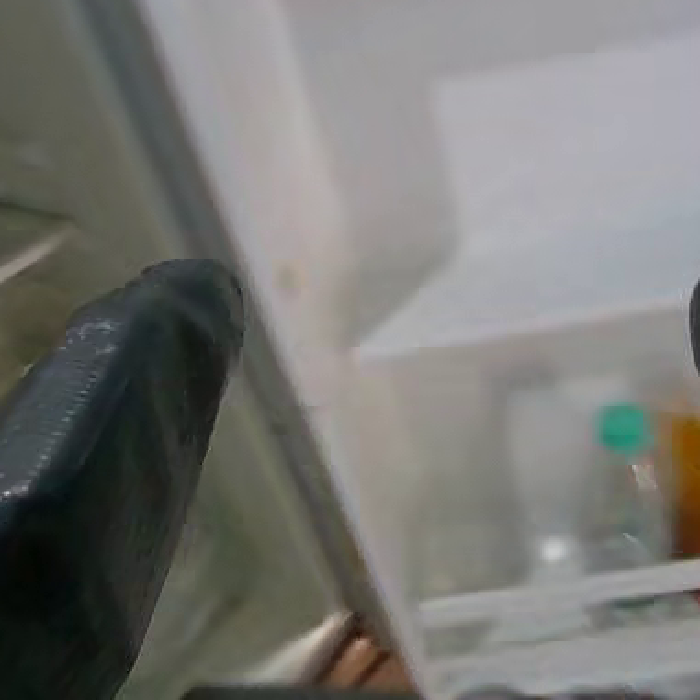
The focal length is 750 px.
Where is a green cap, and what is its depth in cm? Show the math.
Pixel: (625, 429)
Opposite edges: (598, 429), (651, 429)
Size in pixels = 651 − 598 = 53 px
Actual size ≈ 3.2 cm
Depth = focal length × actual size ÷ size in pixels = 750 × 3.2 ÷ 53 = 45.3 cm
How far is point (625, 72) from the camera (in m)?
0.365
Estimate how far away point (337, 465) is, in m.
0.409
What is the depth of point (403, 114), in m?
0.379
